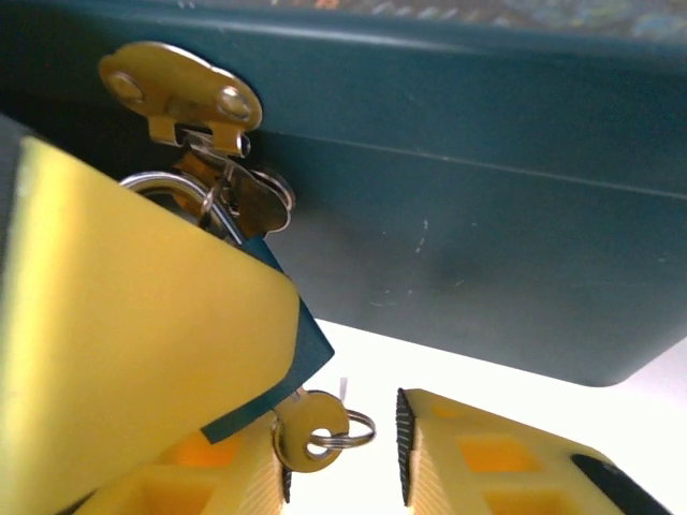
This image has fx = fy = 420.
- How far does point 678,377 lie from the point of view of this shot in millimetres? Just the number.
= 147
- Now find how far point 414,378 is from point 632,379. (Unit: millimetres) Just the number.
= 77
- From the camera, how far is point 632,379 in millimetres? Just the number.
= 150
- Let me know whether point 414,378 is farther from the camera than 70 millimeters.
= Yes
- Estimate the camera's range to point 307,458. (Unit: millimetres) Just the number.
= 73
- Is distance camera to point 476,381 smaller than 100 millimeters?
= No
